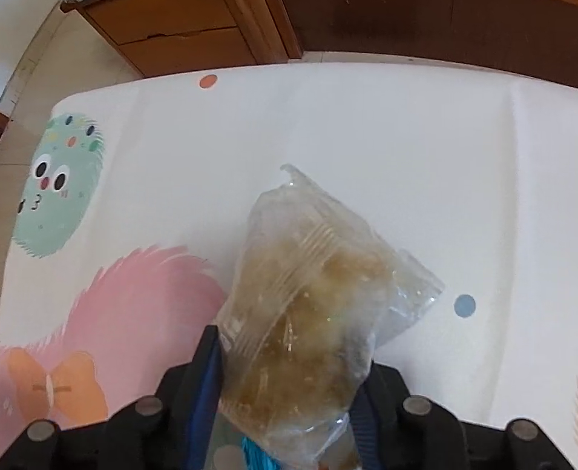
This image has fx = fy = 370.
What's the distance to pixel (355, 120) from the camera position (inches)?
Approx. 7.3 inches.

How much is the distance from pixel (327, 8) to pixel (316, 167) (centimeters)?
Approx. 83.4 centimeters.

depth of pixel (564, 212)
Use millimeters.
Approx. 146 millimeters.

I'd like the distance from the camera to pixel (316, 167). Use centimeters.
Approx. 18.5 centimeters.

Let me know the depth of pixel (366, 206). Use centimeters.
Approx. 17.3 centimeters.

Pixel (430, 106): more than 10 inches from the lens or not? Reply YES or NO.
NO.

